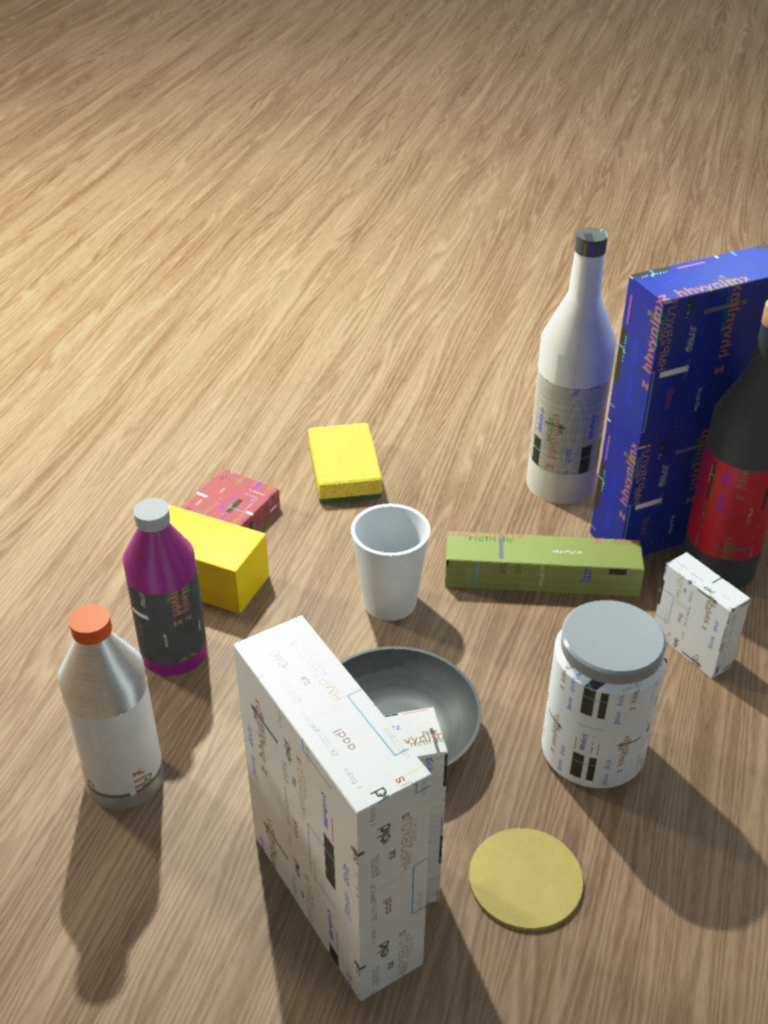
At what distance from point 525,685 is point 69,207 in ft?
3.899

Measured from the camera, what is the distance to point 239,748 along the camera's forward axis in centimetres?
100.1

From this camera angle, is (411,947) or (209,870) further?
(209,870)

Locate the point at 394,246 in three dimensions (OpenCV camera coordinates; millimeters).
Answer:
(16, -399, 1733)

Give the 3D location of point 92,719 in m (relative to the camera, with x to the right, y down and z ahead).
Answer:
(-0.223, 0.158, 0.880)

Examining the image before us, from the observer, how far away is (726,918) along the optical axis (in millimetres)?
877

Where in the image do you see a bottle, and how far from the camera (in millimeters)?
(110, 712), 878 millimeters

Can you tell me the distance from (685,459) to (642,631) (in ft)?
0.910

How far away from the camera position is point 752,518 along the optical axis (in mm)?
1098

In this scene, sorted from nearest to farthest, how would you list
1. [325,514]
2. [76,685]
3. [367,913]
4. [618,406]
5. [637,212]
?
1. [367,913]
2. [76,685]
3. [618,406]
4. [325,514]
5. [637,212]

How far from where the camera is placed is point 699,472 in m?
1.151

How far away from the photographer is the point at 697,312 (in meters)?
1.016

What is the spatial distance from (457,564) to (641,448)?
0.210 metres

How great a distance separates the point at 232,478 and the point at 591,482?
0.391m

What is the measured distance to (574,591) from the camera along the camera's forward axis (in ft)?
3.774

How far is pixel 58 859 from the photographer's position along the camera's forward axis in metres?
0.915

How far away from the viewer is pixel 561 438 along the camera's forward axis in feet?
3.963

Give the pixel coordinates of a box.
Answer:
(336, 803)

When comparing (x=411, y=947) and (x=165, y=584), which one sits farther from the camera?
(x=165, y=584)
